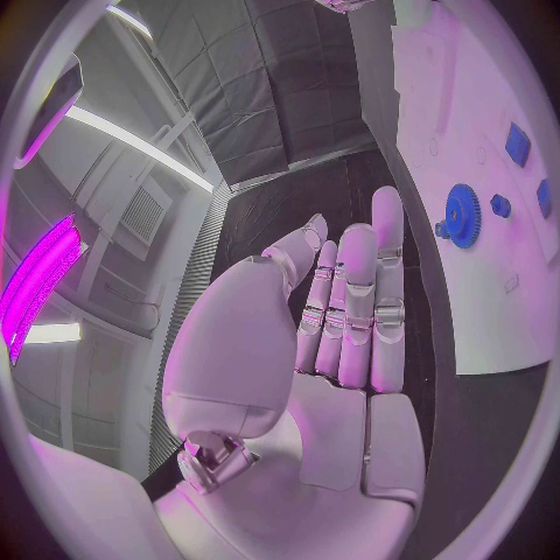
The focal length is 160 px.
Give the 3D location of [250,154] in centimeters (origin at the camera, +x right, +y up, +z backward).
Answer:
(-25.7, 80.6, -110.3)

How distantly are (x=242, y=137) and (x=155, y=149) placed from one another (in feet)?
2.732

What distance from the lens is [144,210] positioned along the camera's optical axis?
4.334ft

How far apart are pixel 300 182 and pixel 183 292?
1182mm

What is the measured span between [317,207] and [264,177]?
66.5 centimetres

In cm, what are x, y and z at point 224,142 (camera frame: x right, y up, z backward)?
(-45.2, 86.2, -101.7)

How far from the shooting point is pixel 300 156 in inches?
43.55

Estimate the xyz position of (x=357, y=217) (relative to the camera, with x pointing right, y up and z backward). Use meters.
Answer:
(0.405, 0.273, -0.776)

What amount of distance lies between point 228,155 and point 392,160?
48.38 inches

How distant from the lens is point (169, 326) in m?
1.136

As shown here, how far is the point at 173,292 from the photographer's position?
1290 millimetres

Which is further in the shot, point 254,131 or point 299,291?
point 254,131

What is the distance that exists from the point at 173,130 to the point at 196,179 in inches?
33.70

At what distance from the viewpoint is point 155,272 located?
1.484m

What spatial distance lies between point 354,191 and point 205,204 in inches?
62.58

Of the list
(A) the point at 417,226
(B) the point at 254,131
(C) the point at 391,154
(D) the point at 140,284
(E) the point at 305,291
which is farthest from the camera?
(D) the point at 140,284

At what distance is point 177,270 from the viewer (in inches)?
54.50

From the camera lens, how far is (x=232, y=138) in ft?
3.250

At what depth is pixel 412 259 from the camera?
624mm

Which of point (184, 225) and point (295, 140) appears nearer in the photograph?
point (295, 140)

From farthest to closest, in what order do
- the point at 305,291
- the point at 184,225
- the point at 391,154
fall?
1. the point at 184,225
2. the point at 305,291
3. the point at 391,154

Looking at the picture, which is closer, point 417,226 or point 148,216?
point 417,226

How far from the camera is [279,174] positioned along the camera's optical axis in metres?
1.231
